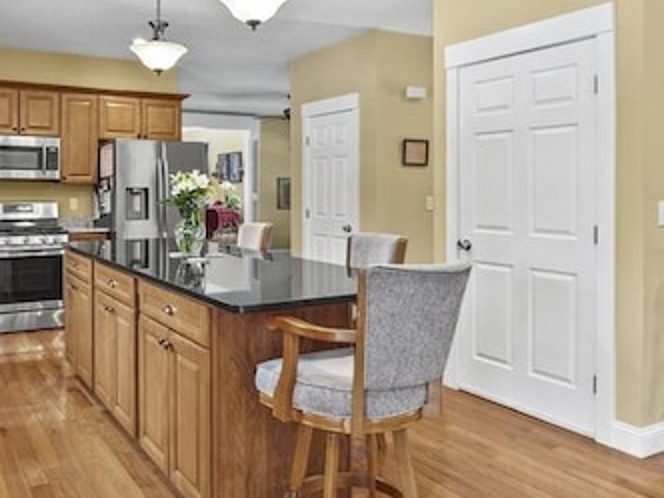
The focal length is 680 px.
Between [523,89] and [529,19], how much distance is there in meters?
0.37

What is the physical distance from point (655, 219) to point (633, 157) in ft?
1.00

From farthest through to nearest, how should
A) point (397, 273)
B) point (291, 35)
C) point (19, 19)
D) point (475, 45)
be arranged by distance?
point (291, 35), point (19, 19), point (475, 45), point (397, 273)

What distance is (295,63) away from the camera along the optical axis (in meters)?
6.90

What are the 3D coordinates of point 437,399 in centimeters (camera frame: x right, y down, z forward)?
(32, 46, 219)

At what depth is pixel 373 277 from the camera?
75.1 inches

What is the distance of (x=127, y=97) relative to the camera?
631cm

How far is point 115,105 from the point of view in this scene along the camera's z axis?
6.26 m

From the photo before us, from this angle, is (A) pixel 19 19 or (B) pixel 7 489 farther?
(A) pixel 19 19

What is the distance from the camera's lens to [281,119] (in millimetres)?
10661

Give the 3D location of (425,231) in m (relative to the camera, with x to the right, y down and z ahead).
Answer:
(0.81, -0.17, 6.20)

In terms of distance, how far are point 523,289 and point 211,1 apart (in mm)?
2839

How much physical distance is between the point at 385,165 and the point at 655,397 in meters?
3.11

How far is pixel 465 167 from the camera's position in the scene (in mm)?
4061

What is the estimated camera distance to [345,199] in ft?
20.5

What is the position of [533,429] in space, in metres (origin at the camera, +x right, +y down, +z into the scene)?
(0.99, 0.89, 3.62)

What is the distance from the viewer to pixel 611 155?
330 centimetres

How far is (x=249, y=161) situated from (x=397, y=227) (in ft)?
18.0

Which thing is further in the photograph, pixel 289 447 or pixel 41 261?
pixel 41 261

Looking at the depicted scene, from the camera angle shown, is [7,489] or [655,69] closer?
[7,489]

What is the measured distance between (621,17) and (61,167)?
473 centimetres

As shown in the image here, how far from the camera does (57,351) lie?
4981 millimetres

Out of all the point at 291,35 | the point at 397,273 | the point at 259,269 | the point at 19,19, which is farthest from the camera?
the point at 291,35
